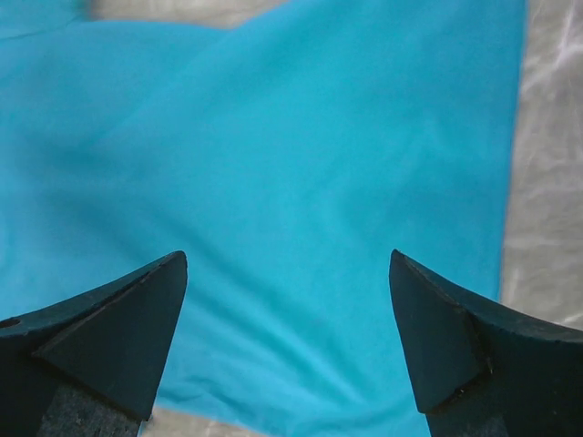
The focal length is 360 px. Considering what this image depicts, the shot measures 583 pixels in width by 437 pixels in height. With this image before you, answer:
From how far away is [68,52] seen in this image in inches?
13.07

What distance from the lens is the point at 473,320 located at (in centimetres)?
7.8

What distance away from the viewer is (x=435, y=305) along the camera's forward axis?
0.097 m

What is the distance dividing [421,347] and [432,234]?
19.3cm

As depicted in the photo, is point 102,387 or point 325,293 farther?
point 325,293

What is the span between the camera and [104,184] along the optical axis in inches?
14.04

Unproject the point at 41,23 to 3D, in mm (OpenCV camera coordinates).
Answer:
(-241, -181, 332)

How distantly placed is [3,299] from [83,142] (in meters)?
0.254

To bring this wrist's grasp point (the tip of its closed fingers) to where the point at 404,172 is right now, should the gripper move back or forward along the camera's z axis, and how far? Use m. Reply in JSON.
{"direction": "forward", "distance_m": 0.132}

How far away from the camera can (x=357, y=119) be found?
0.281m

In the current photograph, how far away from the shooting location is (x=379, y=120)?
27.7 cm

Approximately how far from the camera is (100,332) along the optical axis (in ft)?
0.281

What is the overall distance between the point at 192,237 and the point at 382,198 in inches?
7.17

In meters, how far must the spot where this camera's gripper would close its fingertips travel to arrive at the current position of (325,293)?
0.185

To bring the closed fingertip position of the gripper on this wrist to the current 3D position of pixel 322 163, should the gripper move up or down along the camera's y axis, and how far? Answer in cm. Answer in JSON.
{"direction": "up", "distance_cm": 6.3}

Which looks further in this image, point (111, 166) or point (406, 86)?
point (111, 166)

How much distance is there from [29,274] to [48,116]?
19.3 cm

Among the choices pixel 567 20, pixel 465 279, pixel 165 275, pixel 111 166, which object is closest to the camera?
pixel 165 275

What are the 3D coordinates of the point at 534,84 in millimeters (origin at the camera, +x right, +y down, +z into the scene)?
(163, -92, 245)

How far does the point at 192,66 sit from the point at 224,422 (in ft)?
1.212

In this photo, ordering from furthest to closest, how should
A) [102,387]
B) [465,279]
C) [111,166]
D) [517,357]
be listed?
[111,166] → [465,279] → [102,387] → [517,357]

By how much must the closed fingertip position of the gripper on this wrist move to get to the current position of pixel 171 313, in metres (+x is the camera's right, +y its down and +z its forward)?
(-0.042, 0.018, -0.017)

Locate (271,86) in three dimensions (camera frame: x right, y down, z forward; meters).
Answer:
(-0.023, -0.106, 0.292)

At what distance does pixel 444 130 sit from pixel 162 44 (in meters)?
0.245

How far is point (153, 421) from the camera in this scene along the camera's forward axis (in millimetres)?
426

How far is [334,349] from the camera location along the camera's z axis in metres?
0.335

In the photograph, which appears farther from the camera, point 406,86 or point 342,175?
point 342,175
